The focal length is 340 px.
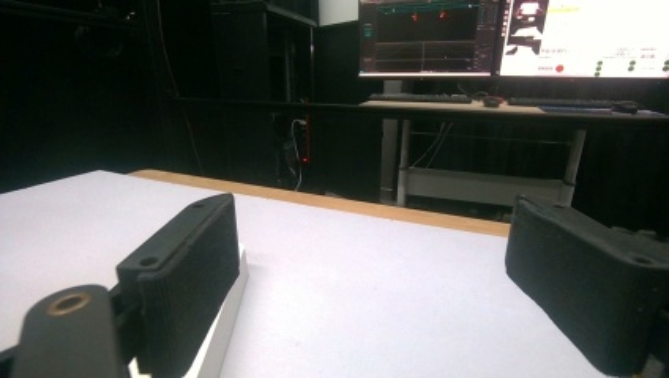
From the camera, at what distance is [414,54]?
166.6 cm

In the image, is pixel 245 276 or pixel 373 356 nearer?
pixel 373 356

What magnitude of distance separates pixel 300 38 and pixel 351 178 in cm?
96.4

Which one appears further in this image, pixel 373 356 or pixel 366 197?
pixel 366 197

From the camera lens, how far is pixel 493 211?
7.150 ft

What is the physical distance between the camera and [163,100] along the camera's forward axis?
150.4cm

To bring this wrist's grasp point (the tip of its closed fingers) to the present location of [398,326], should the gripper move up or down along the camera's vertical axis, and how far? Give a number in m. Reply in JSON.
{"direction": "down", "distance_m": 0.105}

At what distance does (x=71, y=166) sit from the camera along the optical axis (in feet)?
4.168

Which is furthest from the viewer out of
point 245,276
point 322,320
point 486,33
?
point 486,33

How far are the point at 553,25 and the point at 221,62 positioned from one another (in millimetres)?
1527

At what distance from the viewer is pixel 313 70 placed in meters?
2.299

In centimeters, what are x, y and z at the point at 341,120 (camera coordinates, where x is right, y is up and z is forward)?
(4.9, 44.6, 224.2)

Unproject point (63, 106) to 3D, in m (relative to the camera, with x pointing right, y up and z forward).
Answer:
(-0.987, 0.302, 1.243)

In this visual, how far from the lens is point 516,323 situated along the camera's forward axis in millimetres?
281

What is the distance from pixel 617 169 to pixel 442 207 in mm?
958

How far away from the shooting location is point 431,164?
7.350 ft

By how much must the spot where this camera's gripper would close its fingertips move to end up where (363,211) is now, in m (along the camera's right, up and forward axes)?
(0.036, -0.029, 0.410)

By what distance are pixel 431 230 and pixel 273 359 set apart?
0.909 ft

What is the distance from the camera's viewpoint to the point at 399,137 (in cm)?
205.6

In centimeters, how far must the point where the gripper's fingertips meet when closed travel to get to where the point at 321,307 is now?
20.9

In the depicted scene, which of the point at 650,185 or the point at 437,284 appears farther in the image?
the point at 650,185

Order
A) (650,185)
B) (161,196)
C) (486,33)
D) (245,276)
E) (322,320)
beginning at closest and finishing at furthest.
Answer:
(322,320) < (245,276) < (161,196) < (486,33) < (650,185)

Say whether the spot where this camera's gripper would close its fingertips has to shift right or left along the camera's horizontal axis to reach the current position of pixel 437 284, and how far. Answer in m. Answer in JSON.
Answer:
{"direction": "right", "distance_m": 0.092}

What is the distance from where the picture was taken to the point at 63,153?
1248 millimetres

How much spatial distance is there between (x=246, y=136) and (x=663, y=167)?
219.4cm

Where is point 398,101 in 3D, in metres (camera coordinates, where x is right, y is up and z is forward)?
(0.295, 0.400, 1.570)

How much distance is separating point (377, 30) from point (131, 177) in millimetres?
1405
